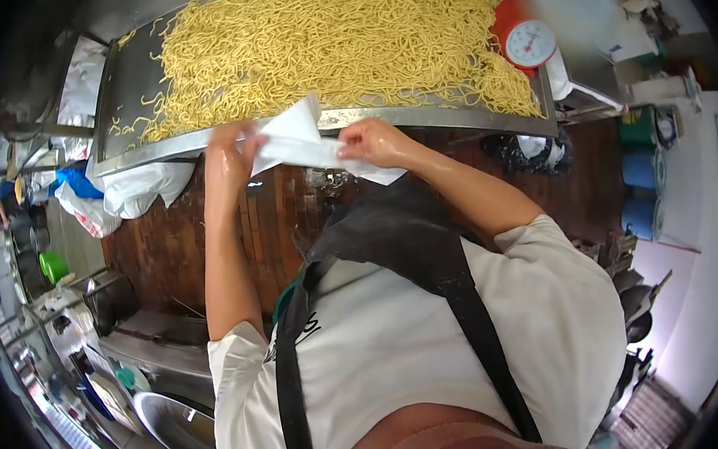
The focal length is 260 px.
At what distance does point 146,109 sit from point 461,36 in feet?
3.506

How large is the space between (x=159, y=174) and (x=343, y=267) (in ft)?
4.662

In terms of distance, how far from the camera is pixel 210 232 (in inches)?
13.12

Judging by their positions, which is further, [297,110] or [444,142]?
[444,142]

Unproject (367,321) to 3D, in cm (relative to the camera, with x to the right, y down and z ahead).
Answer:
(0.7, 8.7, 21.9)

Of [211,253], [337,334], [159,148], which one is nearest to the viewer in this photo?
[337,334]

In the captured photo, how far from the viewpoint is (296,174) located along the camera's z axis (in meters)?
1.507

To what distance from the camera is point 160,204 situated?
1.419 m

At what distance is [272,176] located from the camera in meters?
1.479

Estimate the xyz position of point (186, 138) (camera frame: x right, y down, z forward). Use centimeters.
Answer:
(-50.9, -24.9, 60.3)

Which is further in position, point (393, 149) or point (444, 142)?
point (444, 142)

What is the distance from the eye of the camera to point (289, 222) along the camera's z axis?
1477 millimetres

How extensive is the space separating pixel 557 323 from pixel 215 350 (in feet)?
1.350

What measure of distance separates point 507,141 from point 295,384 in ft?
4.812

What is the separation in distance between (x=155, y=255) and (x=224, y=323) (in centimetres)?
175.9

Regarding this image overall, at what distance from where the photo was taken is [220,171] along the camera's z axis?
31.7cm

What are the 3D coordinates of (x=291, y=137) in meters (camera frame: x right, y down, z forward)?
(-0.103, -0.132, 0.366)

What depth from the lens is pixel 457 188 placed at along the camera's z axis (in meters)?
0.355

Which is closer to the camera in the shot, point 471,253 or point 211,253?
point 471,253

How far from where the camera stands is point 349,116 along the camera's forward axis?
613 millimetres

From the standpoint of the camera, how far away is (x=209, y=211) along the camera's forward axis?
13.03 inches

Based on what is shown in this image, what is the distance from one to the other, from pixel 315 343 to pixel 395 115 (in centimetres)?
58.5

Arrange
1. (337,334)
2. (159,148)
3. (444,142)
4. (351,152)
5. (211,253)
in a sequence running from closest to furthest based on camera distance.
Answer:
1. (337,334)
2. (211,253)
3. (351,152)
4. (159,148)
5. (444,142)
